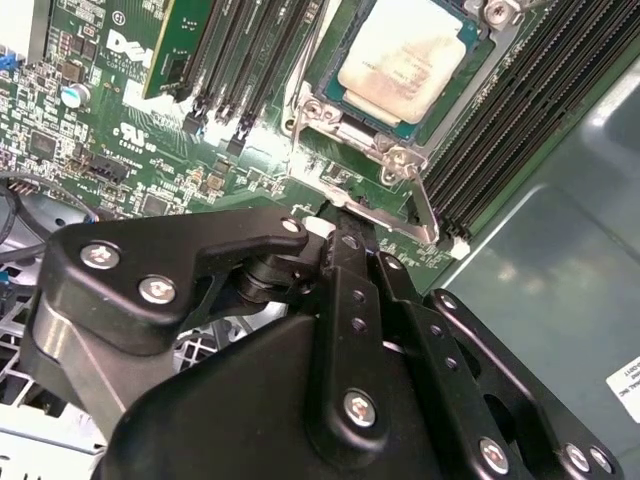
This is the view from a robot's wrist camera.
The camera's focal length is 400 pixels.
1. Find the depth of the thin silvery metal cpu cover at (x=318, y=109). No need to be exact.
Roughly 0.18 metres.
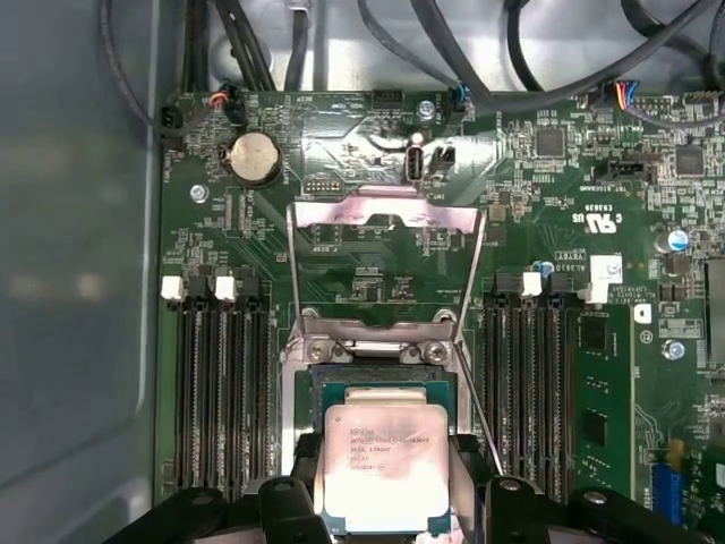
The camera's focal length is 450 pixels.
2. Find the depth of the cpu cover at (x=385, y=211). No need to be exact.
Roughly 0.14 metres.
